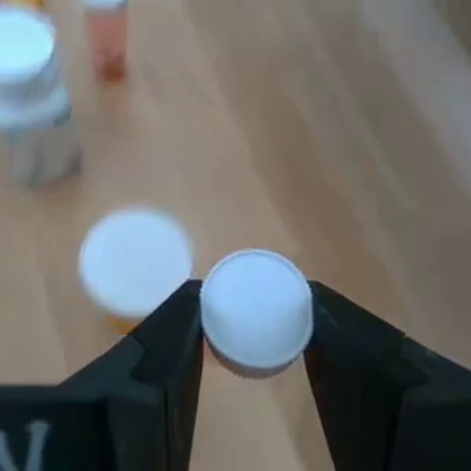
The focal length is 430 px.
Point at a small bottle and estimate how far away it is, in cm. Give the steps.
Location: (255, 309)
Opposite edges: (253, 248), (260, 378)
Size in the image = √((260 − 253)² + (378 − 248)²) = 130 px
Physical size ≈ 2.8 cm
Distance = focal length × physical size / size in the image = 430 × 2.8 / 130 = 9.3 cm
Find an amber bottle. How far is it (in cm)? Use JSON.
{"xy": [135, 264], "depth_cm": 16.8}
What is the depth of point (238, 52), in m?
0.307
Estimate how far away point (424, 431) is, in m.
0.056
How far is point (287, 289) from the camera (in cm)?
9.4
